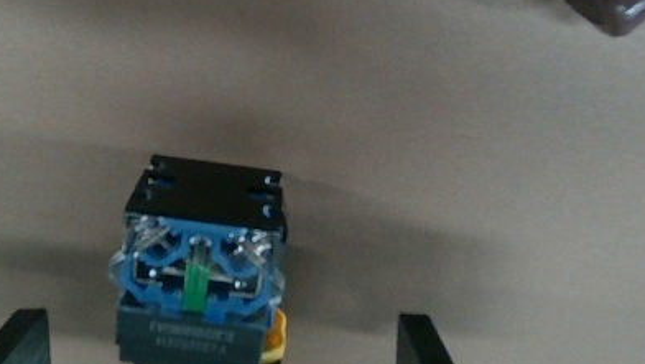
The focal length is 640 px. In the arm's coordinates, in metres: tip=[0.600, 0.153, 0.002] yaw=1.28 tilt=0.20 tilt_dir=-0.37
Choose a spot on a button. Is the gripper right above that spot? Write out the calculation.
Button: pixel (196, 350)
Going straight down, the gripper lands at: (228, 331)
Error right in the picture ~ -0.005 m
Error up in the picture ~ 0.013 m (measured in the arm's xy plane; from this camera angle, the point appears below the landing spot)
Picture right, in the arm's axes = (cos(yaw), sin(yaw)) = (cos(1.28), sin(1.28)) = (0.287, 0.958)
Picture up, in the arm's axes = (-sin(yaw), cos(yaw)) = (-0.958, 0.287)
Move = error right * picture right + error up * picture up = -0.005 * (0.287, 0.958) + 0.013 * (-0.958, 0.287) = (-0.014, -0.001) m
New position = tip + move = (0.600, 0.153) + (-0.014, -0.001) = (0.586, 0.152) m
Distance to move = sqrt((-0.014)**2 + (-0.001)**2) = 0.014 m
Lined up (within 0.02 m)? 0.014 < 0.02, so yes
